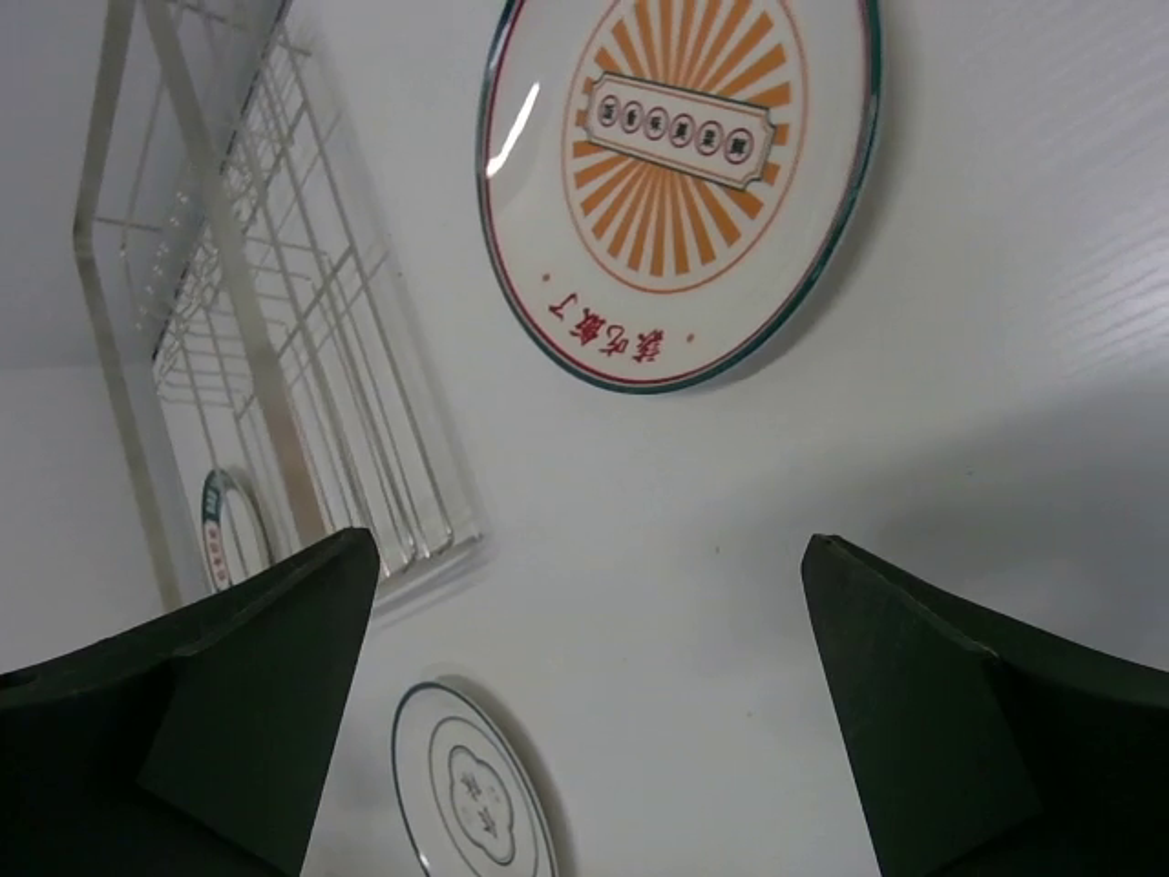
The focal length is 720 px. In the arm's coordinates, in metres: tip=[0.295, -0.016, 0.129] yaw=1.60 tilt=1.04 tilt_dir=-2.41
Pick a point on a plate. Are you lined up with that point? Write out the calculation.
Plate: at (676, 147)
Going straight down, the gripper lands at: (889, 473)
Gap right in the picture ≈ -0.088 m
Gap up in the picture ≈ 0.121 m
Picture right, in the arm's axes = (cos(yaw), sin(yaw)) = (cos(1.60), sin(1.60)) = (-0.029, 1.000)
Picture up, in the arm's axes = (-sin(yaw), cos(yaw)) = (-1.000, -0.029)
Move = gap right * picture right + gap up * picture up = -0.088 * (-0.029, 1.000) + 0.121 * (-1.000, -0.029) = (-0.118, -0.092) m
New position = tip + move = (0.295, -0.016) + (-0.118, -0.092) = (0.177, -0.108) m
Distance to move = sqrt((-0.118)^2 + (-0.092)^2) = 0.150 m
Lined up (within 0.02 m)? 0.150 >= 0.02, so no
